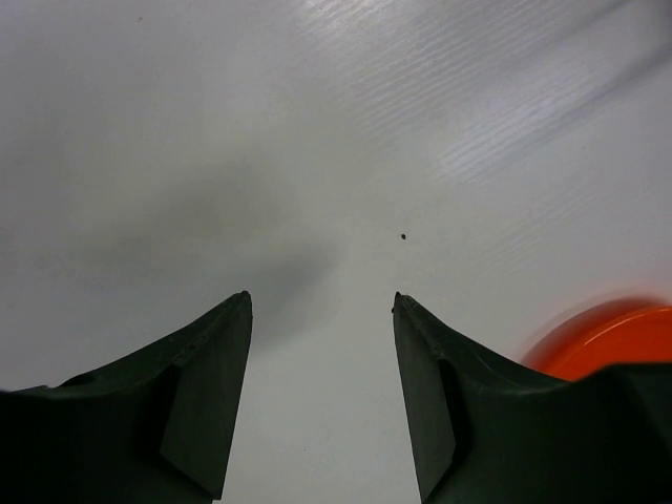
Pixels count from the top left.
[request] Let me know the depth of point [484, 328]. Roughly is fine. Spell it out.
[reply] two hundred forty-five millimetres
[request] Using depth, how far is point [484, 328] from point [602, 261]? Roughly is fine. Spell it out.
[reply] seventy-nine millimetres
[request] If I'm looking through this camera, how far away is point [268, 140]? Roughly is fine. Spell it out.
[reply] one hundred sixty-eight millimetres
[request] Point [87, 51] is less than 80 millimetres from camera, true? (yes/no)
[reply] no
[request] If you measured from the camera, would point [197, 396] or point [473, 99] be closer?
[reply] point [197, 396]
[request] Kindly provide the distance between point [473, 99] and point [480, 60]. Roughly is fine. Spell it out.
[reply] fifteen millimetres
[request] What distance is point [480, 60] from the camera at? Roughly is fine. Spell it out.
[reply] one hundred seventy millimetres
